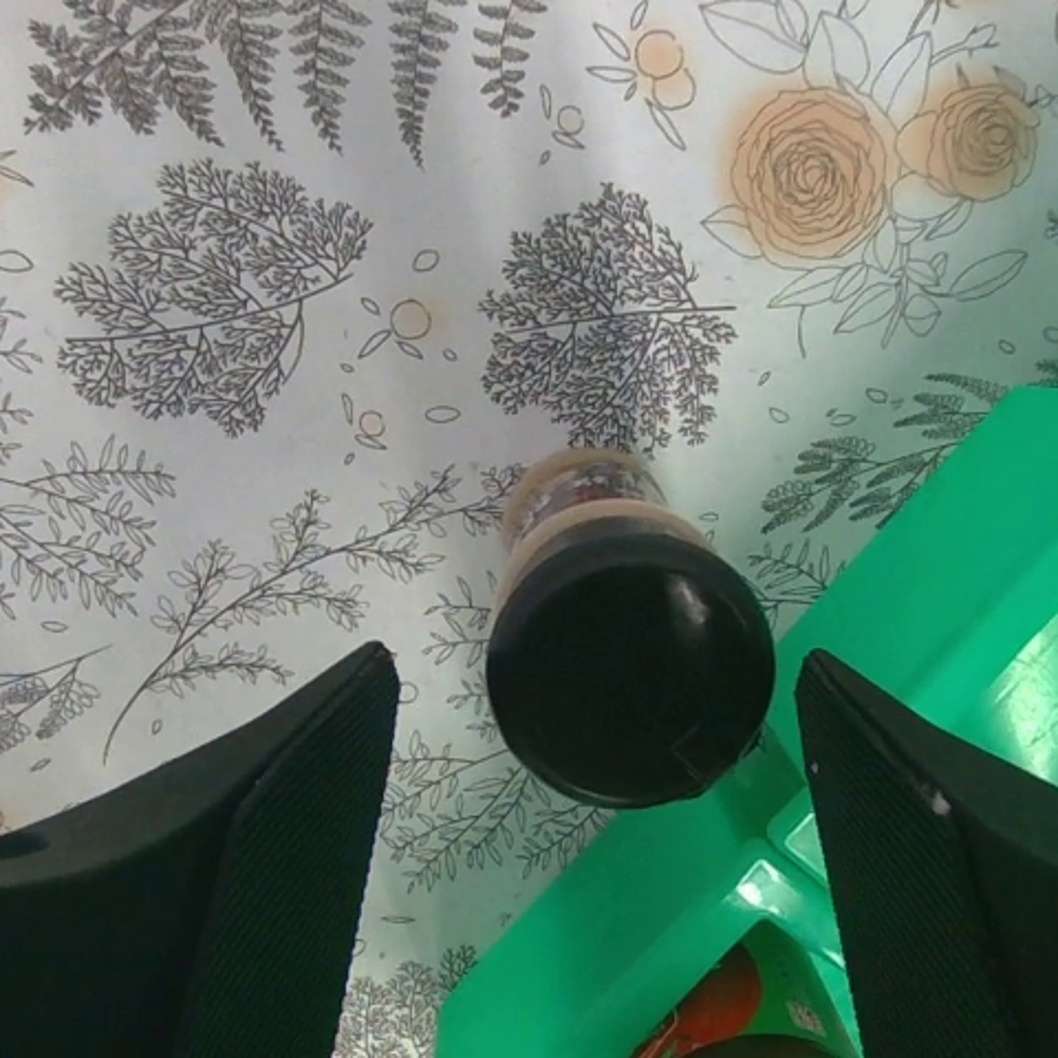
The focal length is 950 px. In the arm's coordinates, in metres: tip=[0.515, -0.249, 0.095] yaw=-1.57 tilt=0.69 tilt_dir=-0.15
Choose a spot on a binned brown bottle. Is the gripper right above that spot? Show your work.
Binned brown bottle: at (631, 655)
Going straight down, the gripper lands at: (599, 657)
Error right in the image ≈ 0.003 m
Error up in the image ≈ 0.006 m
Image right, in the arm's axes = (cos(yaw), sin(yaw)) = (cos(-1.57), sin(-1.57)) = (0.001, -1.000)
Image up, in the arm's axes = (-sin(yaw), cos(yaw)) = (1.000, 0.001)
Move = error right × image right + error up × image up = 0.003 × (0.001, -1.000) + 0.006 × (1.000, 0.001) = (0.006, -0.003) m
New position = tip + move = (0.515, -0.249) + (0.006, -0.003) = (0.521, -0.252) m
Length of the move = √(0.006² + (-0.003)²) = 0.007 m
Lined up (within 0.02 m)? 0.007 < 0.02, so yes
